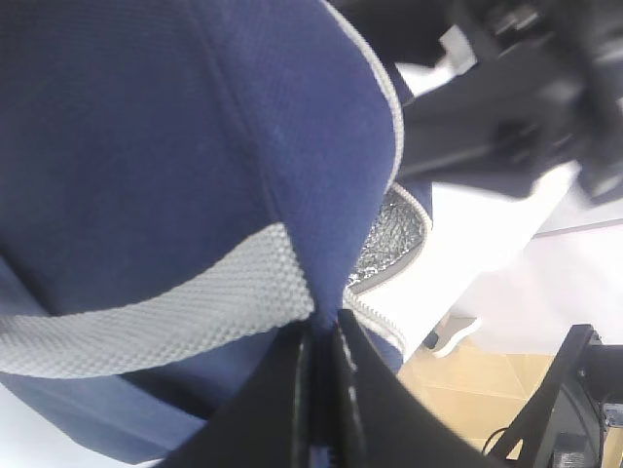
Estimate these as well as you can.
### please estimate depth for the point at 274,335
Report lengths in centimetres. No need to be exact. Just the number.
11

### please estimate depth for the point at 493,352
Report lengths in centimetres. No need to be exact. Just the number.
178

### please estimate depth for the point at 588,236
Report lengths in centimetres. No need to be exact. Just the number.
109

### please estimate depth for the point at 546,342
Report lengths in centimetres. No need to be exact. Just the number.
152

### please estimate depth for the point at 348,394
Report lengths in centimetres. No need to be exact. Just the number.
8

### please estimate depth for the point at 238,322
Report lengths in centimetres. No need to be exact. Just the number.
10

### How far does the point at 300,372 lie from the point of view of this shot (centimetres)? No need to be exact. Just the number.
9

